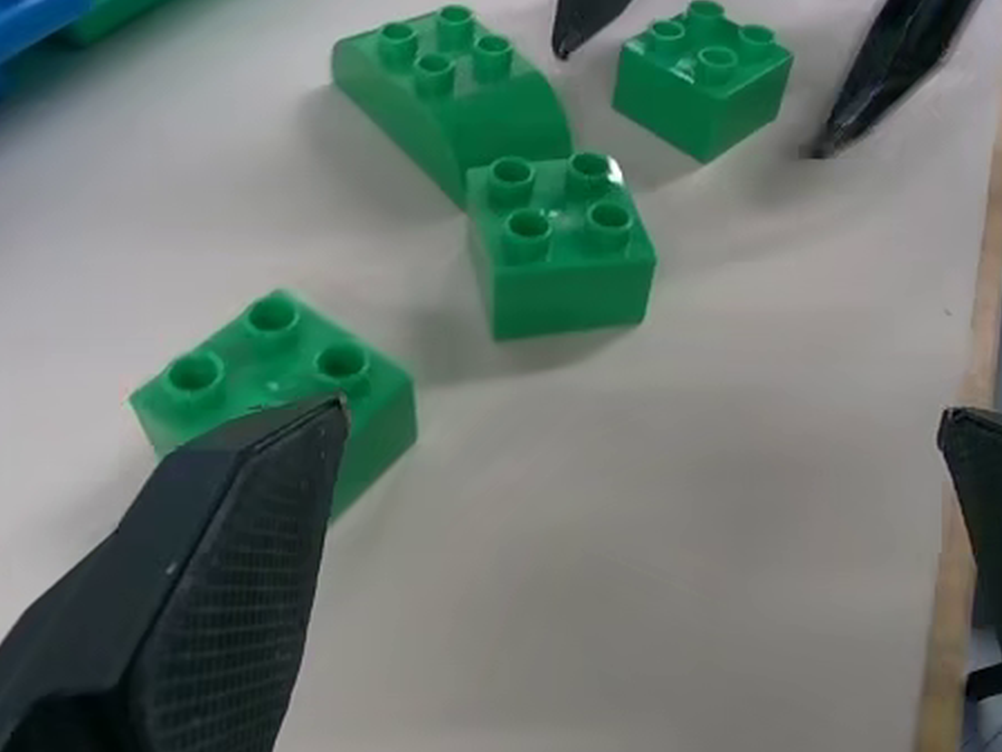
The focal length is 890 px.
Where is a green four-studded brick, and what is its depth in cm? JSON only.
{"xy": [701, 77], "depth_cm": 21.2}
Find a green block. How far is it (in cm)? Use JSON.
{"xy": [282, 352], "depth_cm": 14.8}
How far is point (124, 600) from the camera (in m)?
0.06
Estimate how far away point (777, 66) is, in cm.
21.8
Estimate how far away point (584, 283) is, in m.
0.17
